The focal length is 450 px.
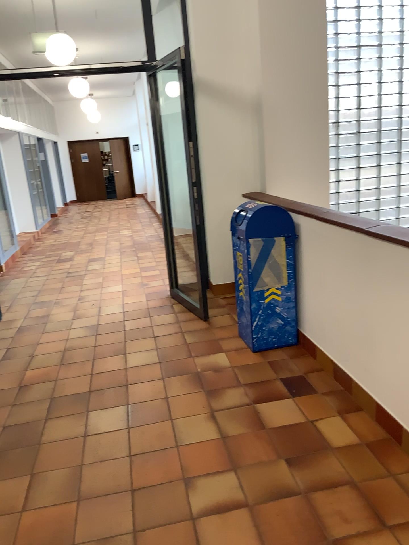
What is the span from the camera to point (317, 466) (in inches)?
84.5

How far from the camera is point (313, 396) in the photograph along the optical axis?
275cm

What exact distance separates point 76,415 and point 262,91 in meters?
3.29

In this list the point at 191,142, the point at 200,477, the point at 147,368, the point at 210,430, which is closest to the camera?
the point at 200,477

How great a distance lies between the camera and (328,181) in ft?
14.7

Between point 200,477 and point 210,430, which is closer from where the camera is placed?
point 200,477

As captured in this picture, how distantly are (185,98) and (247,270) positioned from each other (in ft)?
4.93

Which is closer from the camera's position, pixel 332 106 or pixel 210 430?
pixel 210 430

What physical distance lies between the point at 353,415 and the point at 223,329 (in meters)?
1.52

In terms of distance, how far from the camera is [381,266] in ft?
7.60

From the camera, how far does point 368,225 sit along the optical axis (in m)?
2.42

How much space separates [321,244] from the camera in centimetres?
302

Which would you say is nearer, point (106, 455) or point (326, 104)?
point (106, 455)

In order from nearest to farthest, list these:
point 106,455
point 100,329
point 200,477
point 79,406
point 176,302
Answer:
point 200,477
point 106,455
point 79,406
point 100,329
point 176,302

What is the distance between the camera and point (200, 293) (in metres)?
4.58

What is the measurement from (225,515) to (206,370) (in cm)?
131

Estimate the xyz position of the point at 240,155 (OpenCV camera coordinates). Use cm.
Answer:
(37, -110, 450)

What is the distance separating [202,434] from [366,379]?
3.22 feet

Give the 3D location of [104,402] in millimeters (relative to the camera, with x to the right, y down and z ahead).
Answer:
(-628, 861, 2869)

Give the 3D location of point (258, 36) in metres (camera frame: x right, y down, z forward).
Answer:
(0.50, -2.15, 4.22)

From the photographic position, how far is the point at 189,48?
13.4 ft

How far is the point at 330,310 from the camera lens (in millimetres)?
2986

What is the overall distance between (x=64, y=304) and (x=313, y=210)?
9.71 ft
